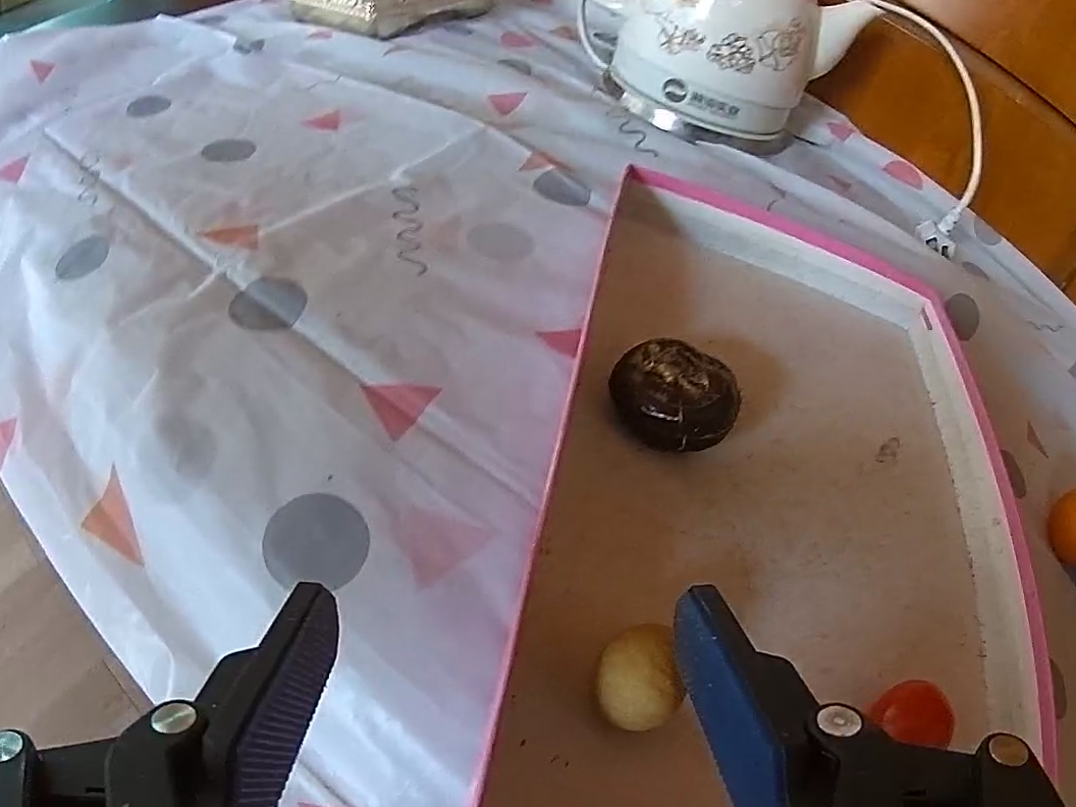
Query: Judging by the image, how wide do you think the dark brown fruit seen at <675, 394> is?
Result: approximately 4.5cm
